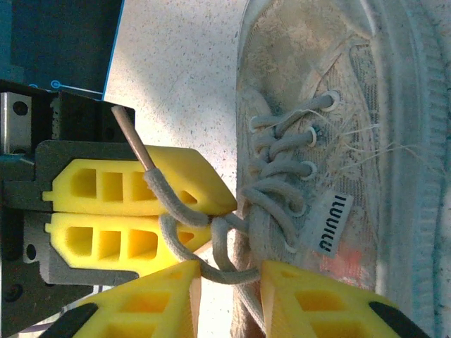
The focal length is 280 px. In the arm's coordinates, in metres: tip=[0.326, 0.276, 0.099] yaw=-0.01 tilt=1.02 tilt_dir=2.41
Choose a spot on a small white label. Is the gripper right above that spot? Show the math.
Small white label: pixel (326, 220)
Spot straight below the gripper: (233, 273)
Offset right in the image: about 0.011 m
Offset up in the image: about 0.016 m
Image right, in the arm's axes = (cos(yaw), sin(yaw)) = (cos(-0.01), sin(-0.01)) = (1.000, -0.010)
Image up, in the arm's axes = (-sin(yaw), cos(yaw)) = (0.010, 1.000)
Move = offset right * image right + offset up * image up = 0.011 * (1.000, -0.010) + 0.016 * (0.010, 1.000) = (0.011, 0.016) m
New position = tip + move = (0.326, 0.276) + (0.011, 0.016) = (0.337, 0.292) m
Length of the move = sqrt(0.011^2 + 0.016^2) = 0.019 m
Lined up (within 0.02 m)? 0.019 < 0.02, so yes
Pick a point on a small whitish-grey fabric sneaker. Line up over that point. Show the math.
Small whitish-grey fabric sneaker: pixel (342, 108)
Spot straight below the gripper: (233, 273)
Offset right in the image: about 0.020 m
Offset up in the image: about 0.061 m
Image right, in the arm's axes = (cos(yaw), sin(yaw)) = (cos(-0.01), sin(-0.01)) = (1.000, -0.010)
Image up, in the arm's axes = (-sin(yaw), cos(yaw)) = (0.010, 1.000)
Move = offset right * image right + offset up * image up = 0.020 * (1.000, -0.010) + 0.061 * (0.010, 1.000) = (0.021, 0.061) m
New position = tip + move = (0.326, 0.276) + (0.021, 0.061) = (0.347, 0.337) m
Length of the move = sqrt(0.021^2 + 0.061^2) = 0.065 m
Lined up to begin with (within 0.02 m)? 0.065 >= 0.02, so no
